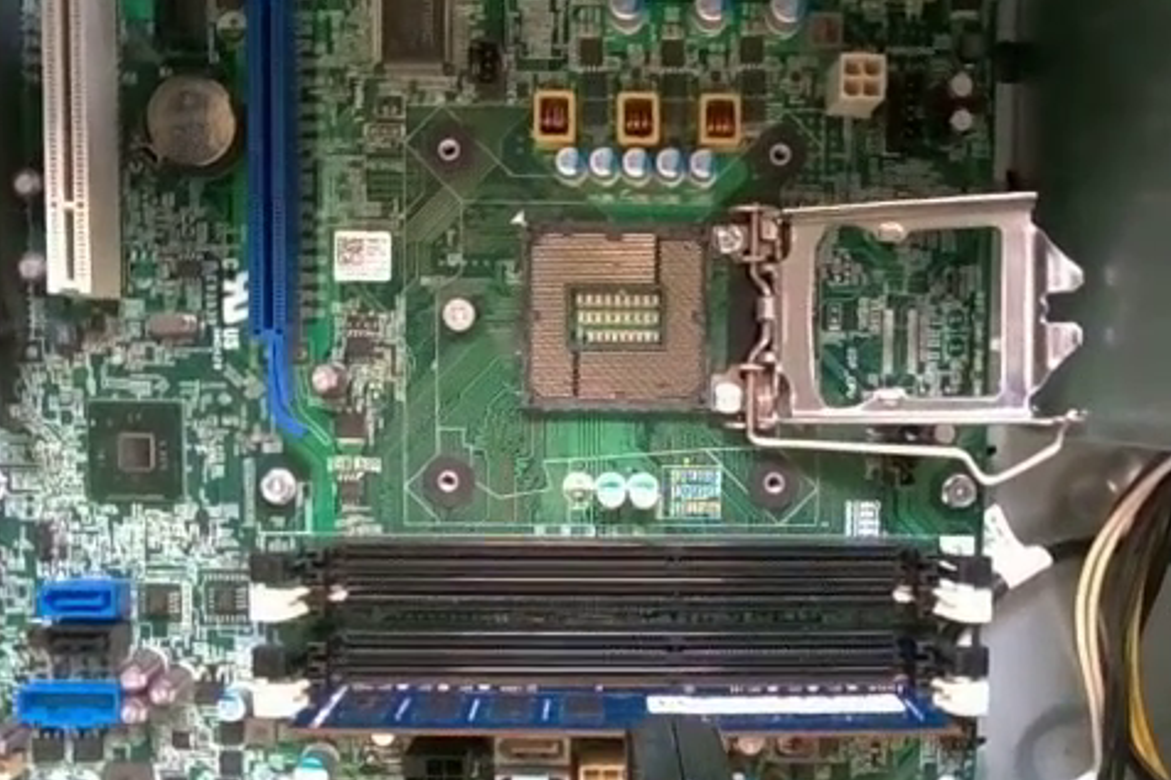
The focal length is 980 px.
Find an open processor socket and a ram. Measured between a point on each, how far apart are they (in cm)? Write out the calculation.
Open processor socket: pixel (618, 316), depth ≈ 22.1 cm
Ram: pixel (552, 704), depth ≈ 20.7 cm
Difference in the image plane ≈ 8.6 cm
Depth difference = 22.1 - 20.7 = 1.4 cm
Total distance = sqrt(difference in the image plane^2 + depth difference^2) = sqrt(8.6^2 + 1.4^2) = 8.7 cm
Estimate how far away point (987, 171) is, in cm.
22.0
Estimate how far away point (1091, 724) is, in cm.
24.1
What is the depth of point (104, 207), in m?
0.21
